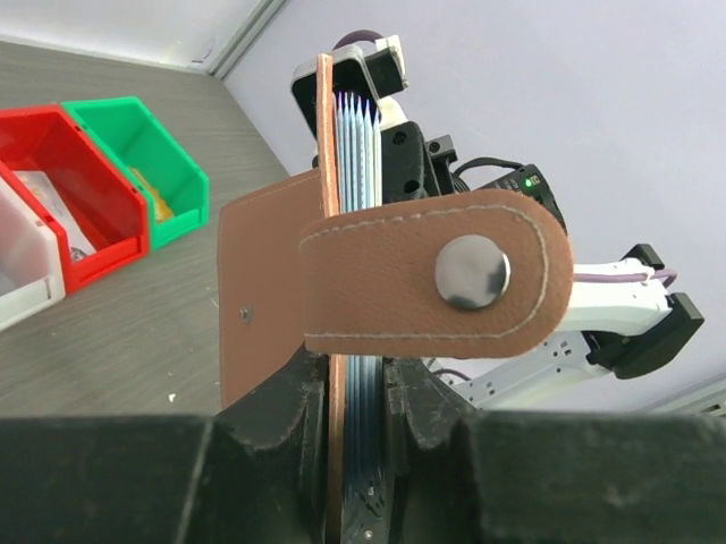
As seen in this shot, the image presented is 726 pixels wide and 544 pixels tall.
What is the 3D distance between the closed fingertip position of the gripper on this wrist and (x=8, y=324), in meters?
0.399

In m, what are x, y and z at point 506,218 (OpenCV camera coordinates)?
(0.021, -0.008, 0.071)

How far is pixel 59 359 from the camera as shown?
45.6 centimetres

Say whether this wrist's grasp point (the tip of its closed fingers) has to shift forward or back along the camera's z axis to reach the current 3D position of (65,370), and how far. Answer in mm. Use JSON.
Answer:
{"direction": "forward", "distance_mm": 305}

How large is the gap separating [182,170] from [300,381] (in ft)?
2.011

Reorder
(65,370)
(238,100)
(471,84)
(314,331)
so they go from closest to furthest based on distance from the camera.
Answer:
(314,331), (65,370), (471,84), (238,100)

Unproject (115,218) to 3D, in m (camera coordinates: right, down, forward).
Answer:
(-0.280, -0.061, 0.552)

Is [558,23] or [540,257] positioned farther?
[558,23]

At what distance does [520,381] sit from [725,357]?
448 millimetres

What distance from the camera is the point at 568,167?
0.808 meters

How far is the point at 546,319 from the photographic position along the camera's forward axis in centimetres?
6.9

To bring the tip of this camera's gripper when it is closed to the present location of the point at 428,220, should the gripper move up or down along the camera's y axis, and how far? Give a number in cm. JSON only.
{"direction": "up", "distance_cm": 2.7}

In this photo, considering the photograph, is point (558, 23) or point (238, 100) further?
point (238, 100)

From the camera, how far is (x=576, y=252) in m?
0.832

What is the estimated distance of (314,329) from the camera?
9.0cm

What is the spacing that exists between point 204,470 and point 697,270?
0.911 metres

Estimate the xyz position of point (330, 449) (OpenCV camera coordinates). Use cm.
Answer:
(-0.6, 3.5, 9.7)

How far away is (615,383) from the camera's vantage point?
863 mm

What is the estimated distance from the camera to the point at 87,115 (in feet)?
1.859

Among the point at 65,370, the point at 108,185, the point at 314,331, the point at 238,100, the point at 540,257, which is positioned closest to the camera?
the point at 540,257

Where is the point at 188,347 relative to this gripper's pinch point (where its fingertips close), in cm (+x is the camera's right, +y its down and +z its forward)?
(-20.2, 7.0, 42.4)

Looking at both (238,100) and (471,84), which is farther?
(238,100)

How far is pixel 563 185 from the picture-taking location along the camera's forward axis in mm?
817

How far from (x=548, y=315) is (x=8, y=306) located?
472mm

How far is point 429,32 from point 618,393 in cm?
71.7

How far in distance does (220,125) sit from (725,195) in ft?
2.759

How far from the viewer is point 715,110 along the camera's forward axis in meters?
0.713
